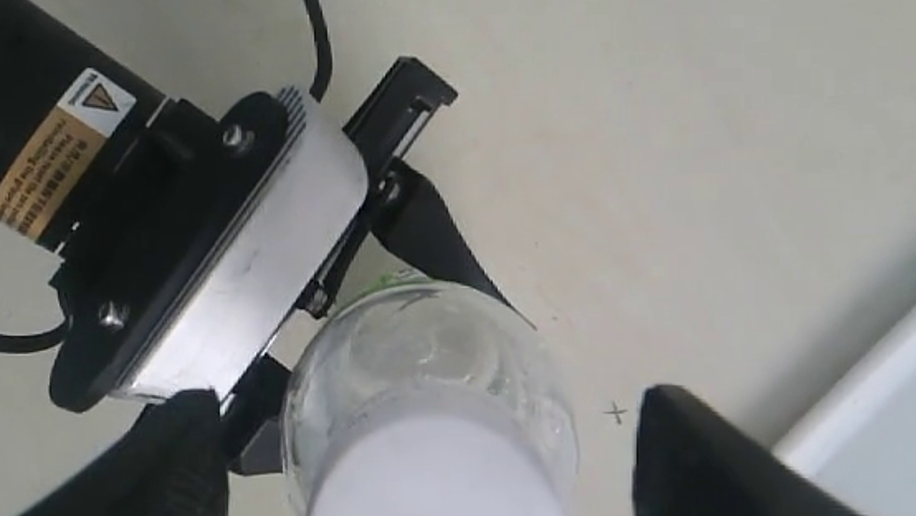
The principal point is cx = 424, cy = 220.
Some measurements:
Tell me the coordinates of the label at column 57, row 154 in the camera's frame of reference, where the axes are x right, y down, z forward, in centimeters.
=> (-9.2, -1.8, 20.7)
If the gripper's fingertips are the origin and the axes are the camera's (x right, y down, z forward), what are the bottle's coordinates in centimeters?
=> (0.0, -0.2, 0.2)
